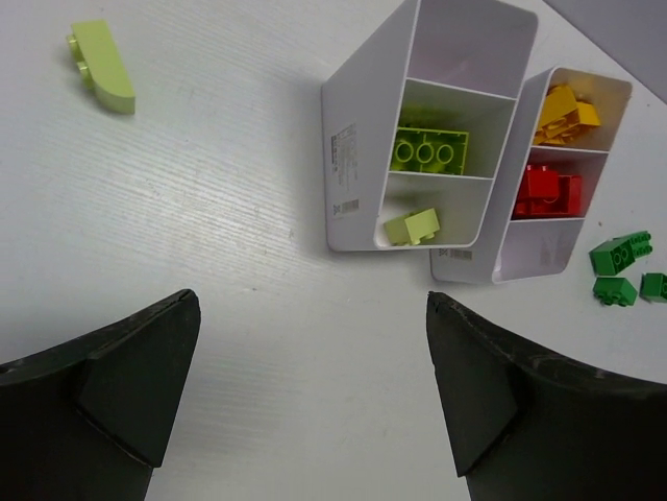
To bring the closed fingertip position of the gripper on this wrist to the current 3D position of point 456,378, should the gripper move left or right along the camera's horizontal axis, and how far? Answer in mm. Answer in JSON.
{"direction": "right", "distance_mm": 42}

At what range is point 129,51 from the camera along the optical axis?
0.276m

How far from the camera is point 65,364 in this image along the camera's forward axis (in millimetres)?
79

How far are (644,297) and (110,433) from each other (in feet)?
2.120

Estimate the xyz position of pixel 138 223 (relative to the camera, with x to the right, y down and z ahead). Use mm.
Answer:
(-127, -21, 275)

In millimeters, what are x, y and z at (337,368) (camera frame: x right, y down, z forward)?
(9, 94, 338)

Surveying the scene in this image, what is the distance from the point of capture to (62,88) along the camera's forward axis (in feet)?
0.847

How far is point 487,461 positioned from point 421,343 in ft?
0.952

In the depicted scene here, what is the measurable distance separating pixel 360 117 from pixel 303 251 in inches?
4.36

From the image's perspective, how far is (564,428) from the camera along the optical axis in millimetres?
63

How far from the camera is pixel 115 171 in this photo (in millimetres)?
270

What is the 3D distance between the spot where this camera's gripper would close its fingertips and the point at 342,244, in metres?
0.169

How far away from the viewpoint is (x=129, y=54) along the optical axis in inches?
10.87

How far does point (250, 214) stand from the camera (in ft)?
1.017

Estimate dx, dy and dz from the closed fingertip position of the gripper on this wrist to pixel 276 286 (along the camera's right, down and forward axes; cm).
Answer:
(-3.3, 0.8, 16.8)

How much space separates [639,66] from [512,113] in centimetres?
40.2

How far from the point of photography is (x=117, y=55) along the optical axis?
24.4cm

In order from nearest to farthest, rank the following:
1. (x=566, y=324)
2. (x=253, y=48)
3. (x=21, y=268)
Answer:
(x=21, y=268)
(x=253, y=48)
(x=566, y=324)

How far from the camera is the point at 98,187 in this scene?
266 millimetres

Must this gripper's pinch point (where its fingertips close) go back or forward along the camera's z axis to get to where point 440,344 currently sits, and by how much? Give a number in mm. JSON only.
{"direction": "back", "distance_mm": 19}

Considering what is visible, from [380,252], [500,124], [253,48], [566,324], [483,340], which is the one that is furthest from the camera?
[566,324]

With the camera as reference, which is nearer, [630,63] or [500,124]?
[500,124]

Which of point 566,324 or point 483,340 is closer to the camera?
point 483,340

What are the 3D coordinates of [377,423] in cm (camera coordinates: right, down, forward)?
(4.5, 14.6, 35.4)

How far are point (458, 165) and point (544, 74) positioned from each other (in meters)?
0.078

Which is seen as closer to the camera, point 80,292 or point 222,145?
point 80,292

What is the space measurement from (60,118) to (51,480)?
0.254 m
